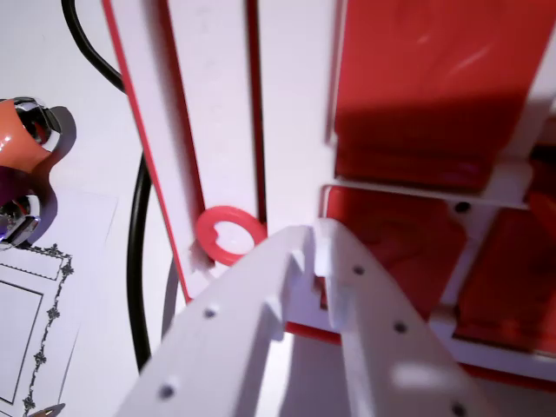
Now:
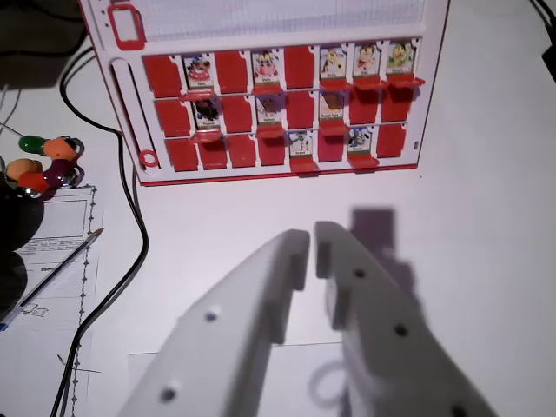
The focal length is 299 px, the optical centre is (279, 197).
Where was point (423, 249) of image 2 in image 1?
out of view
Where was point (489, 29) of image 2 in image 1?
out of view
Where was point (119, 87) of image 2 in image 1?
out of view
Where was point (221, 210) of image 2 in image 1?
out of view
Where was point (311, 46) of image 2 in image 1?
out of view
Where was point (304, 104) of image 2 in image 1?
out of view
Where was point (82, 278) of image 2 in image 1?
out of view
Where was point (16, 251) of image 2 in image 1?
out of view
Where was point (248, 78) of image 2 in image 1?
out of view
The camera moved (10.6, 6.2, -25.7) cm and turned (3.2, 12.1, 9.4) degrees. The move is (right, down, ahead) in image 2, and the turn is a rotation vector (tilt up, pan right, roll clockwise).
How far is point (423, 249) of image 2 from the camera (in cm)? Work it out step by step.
In image 1: out of view, so can't triangulate
Depth by eye ≈ 31.9 cm
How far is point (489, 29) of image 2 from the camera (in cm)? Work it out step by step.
In image 1: out of view, so can't triangulate
Depth by eye ≈ 40.1 cm
